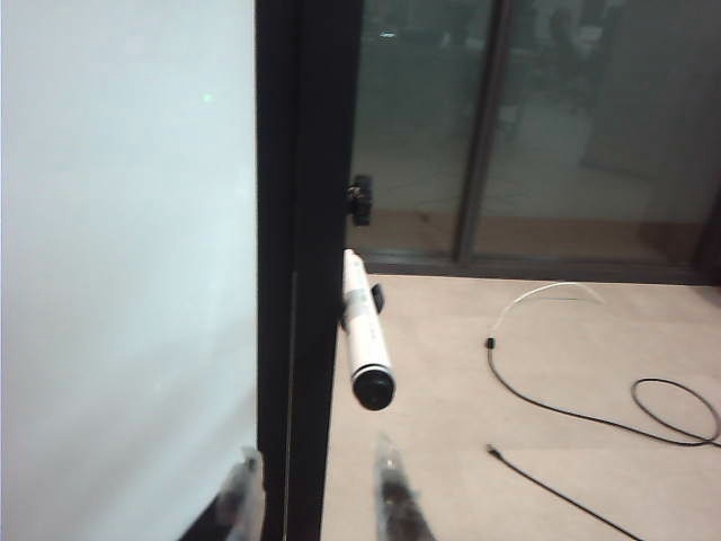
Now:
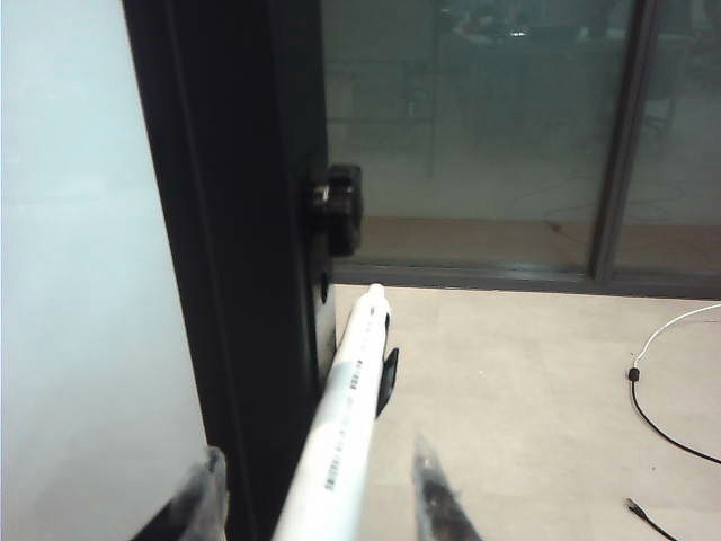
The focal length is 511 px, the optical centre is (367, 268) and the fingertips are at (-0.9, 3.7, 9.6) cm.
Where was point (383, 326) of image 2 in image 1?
[363, 273]
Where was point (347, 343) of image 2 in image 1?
[350, 280]
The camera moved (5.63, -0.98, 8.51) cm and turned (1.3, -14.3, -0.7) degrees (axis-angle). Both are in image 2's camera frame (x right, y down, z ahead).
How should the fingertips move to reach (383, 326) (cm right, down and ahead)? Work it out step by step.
Same point in image 1: (363, 273)
Lens distortion: small
With the camera's turn undone = (363, 273) rotated by (-1.3, 14.3, 0.7) degrees = (493, 286)
Shift in x = 493 - 383 = 110 px
Pixels from centre = 493 - 367 = 126 px
Depth = (focal length * move right - pixels from centre * move ahead) / shift = (511 * 5.63 - 126 * 8.51) / 110 = (2876.93 - 1072.26) / 110 = 1804.67 / 110 = 16.4 cm
Right of the camera = (x - centre x) * depth / focal length = (383 - 367) * 16.4 / 511 = 0.5 cm
Down from the camera = (y - centre y) * depth / focal length = (326 - 268) * 16.4 / 511 = 1.9 cm
Offset = (right, down, depth) - fingertips = (0.5, 1.9, 16.4) - (-0.9, 3.7, 9.6) = (1.4, -1.8, 6.8) cm
Between the fingers? no
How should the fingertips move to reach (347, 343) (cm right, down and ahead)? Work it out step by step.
Same point in image 1: (350, 280)
Lens distortion: small
With the camera's turn undone = (350, 280) rotated by (-1.3, 14.3, 0.7) degrees = (479, 293)
Shift in x = 479 - 347 = 132 px
Pixels from centre = 479 - 367 = 112 px
Depth = (focal length * move right - pixels from centre * move ahead) / shift = (511 * 5.63 - 112 * 8.51) / 132 = (2876.93 - 953.12) / 132 = 1923.81 / 132 = 14.6 cm
Right of the camera = (x - centre x) * depth / focal length = (347 - 367) * 14.6 / 511 = -0.6 cm
Down from the camera = (y - centre y) * depth / focal length = (343 - 268) * 14.6 / 511 = 2.1 cm
Offset = (right, down, depth) - fingertips = (-0.6, 2.1, 14.6) - (-0.9, 3.7, 9.6) = (0.3, -1.6, 5.0) cm
Between the fingers? no
